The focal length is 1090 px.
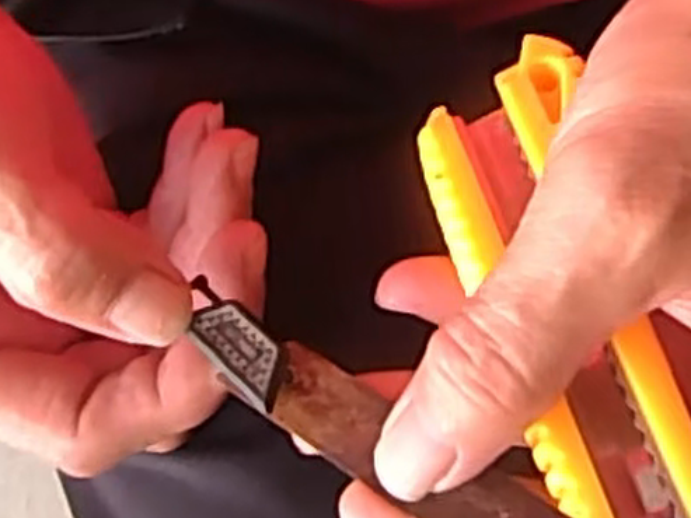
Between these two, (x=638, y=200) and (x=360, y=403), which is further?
(x=360, y=403)

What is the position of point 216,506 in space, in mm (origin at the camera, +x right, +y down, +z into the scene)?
(-31, 61, 266)

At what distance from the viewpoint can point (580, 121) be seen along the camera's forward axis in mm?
194

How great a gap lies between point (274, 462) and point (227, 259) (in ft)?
0.163

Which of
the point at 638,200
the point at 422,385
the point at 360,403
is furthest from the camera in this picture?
the point at 360,403

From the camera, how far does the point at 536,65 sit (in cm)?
26.0

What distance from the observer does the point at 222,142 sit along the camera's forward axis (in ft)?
0.870

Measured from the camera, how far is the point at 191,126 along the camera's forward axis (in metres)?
0.279

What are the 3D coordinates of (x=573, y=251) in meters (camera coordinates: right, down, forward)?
(0.039, -0.001, 0.187)

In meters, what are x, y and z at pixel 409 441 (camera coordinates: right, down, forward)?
(0.012, 0.035, 0.208)

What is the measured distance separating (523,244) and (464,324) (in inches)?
0.71

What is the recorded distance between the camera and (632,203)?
0.598 feet

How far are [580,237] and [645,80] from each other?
0.030 meters

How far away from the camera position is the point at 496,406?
195 millimetres

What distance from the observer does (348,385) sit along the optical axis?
0.753 feet

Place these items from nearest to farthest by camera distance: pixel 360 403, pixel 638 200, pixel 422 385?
pixel 638 200 < pixel 422 385 < pixel 360 403

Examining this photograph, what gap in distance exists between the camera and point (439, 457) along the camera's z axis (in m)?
0.205

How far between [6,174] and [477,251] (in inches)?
3.86

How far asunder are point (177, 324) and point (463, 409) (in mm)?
71

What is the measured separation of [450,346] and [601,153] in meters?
0.044

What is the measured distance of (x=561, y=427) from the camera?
0.207m
